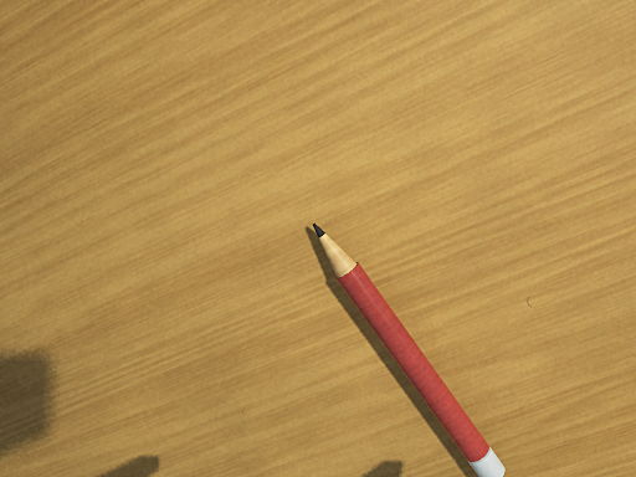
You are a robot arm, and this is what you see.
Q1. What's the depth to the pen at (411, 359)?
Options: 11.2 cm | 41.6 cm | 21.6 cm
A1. 21.6 cm

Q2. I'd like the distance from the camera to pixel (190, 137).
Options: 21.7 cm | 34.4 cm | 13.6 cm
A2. 21.7 cm

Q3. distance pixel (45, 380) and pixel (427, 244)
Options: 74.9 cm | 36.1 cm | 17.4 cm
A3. 17.4 cm

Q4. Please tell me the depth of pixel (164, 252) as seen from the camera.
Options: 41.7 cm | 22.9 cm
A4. 22.9 cm

